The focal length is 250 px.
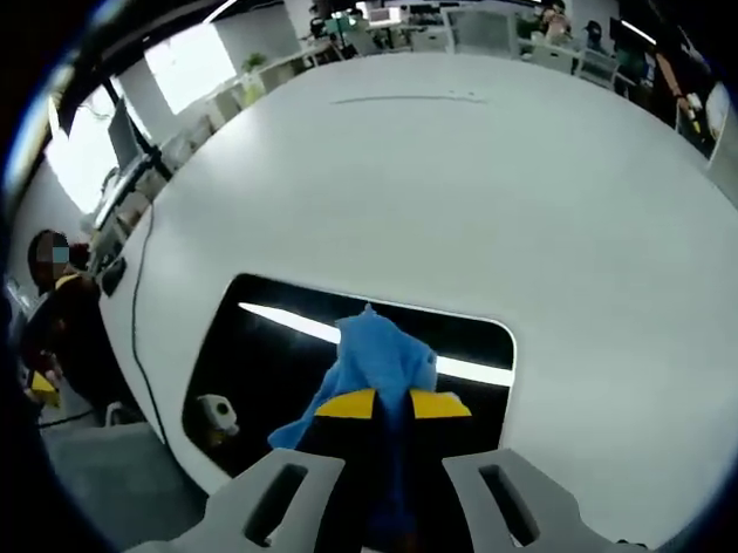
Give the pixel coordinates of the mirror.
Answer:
(286,346)

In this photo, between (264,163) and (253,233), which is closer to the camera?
(253,233)

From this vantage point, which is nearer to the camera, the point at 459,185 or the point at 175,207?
the point at 459,185

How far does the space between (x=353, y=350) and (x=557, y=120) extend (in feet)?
1.424

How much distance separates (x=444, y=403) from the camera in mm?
89

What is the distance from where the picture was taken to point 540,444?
9.1 cm

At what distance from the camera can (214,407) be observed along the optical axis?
143mm

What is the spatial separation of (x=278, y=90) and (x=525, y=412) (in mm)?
1021

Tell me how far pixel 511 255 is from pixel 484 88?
0.406 metres

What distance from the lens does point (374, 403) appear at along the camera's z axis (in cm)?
9.1

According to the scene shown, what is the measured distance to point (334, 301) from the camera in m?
0.166

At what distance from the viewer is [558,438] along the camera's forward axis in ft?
0.289

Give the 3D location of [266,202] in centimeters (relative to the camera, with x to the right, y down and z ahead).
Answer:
(-11.6, -8.4, 25.4)

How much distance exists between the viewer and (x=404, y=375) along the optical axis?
0.107 m

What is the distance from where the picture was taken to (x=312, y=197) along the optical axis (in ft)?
0.774

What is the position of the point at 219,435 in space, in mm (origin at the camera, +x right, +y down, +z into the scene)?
(-114, 117, 131)

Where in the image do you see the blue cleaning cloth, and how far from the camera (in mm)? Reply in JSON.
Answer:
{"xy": [380, 363], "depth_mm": 109}

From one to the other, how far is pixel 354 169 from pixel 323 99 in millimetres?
339

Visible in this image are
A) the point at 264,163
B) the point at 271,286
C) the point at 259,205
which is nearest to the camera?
the point at 271,286
